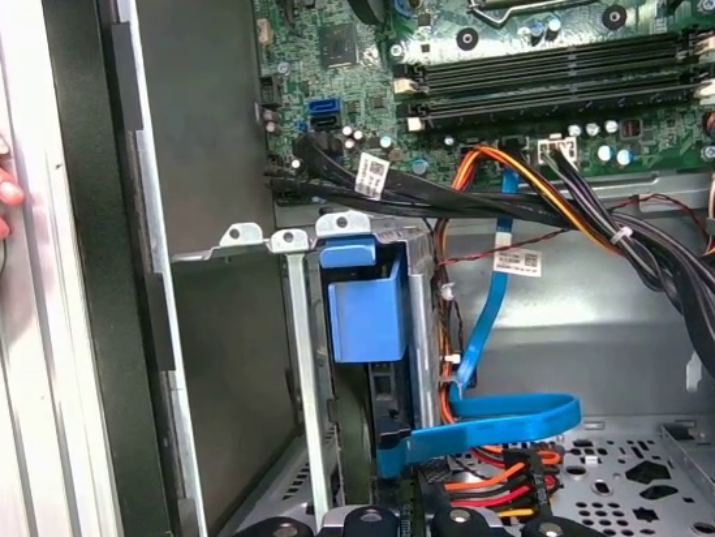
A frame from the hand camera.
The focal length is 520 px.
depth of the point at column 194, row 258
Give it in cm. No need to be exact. 18 centimetres
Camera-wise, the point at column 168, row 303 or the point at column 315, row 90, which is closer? The point at column 168, row 303
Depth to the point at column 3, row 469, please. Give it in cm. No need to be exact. 41 centimetres
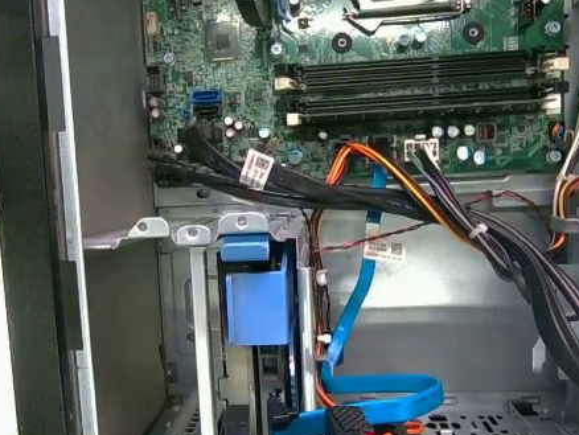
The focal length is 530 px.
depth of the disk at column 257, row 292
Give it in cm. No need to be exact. 19 centimetres
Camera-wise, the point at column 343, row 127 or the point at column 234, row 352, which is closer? The point at column 234, row 352
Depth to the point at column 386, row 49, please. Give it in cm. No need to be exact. 32 centimetres
